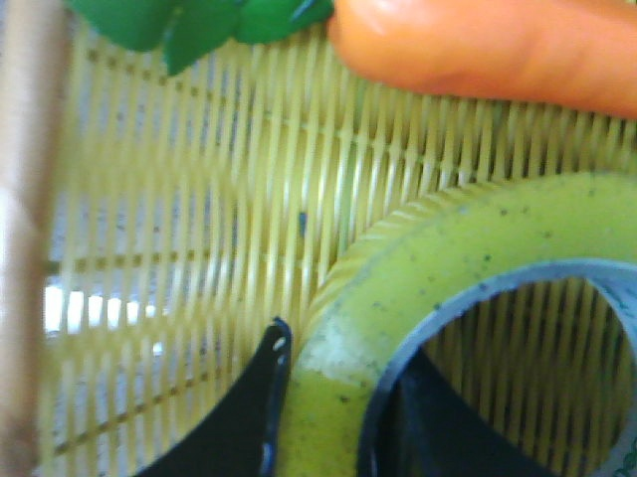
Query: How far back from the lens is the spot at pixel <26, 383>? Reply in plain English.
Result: The estimated depth of the spot at pixel <26, 383> from the camera is 10.6 centimeters.
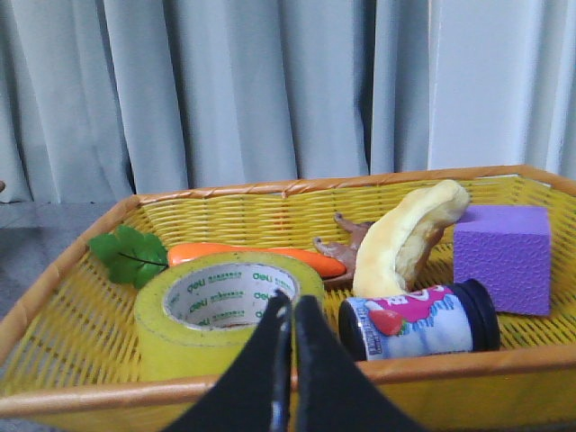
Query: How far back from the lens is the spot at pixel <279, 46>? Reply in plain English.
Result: The estimated depth of the spot at pixel <279, 46> from the camera is 59.5 centimeters.
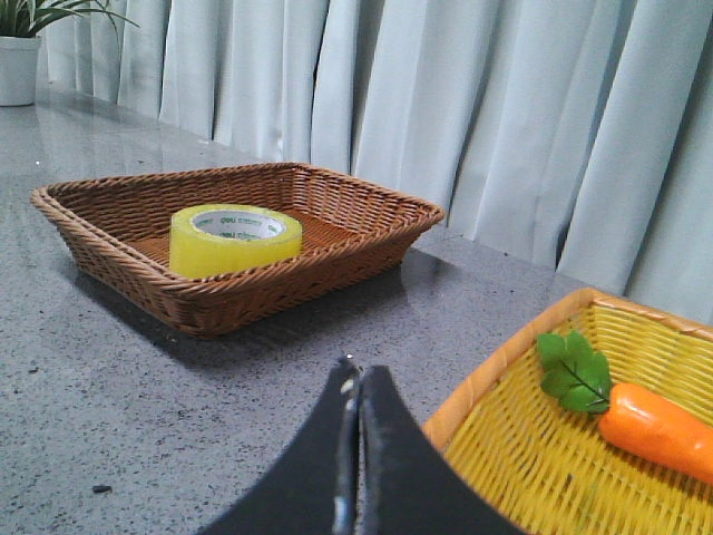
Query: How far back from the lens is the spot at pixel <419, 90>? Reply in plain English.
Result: The estimated depth of the spot at pixel <419, 90> from the camera is 71.9 centimeters.
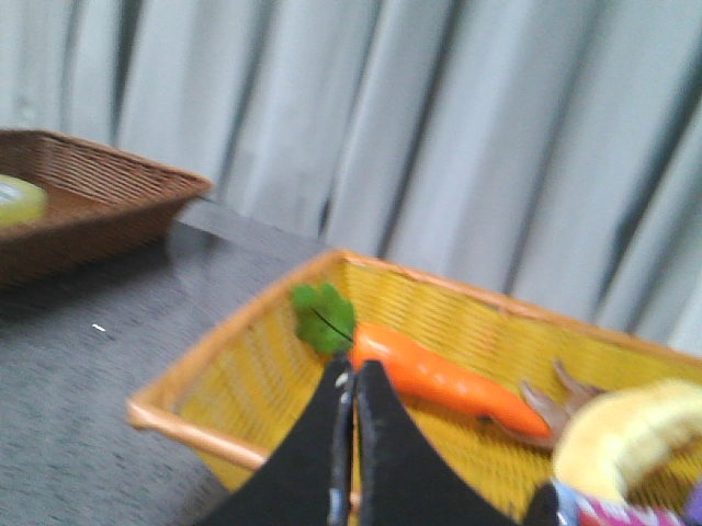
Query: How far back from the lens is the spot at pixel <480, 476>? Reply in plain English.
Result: The estimated depth of the spot at pixel <480, 476> from the camera is 32.1 centimeters.
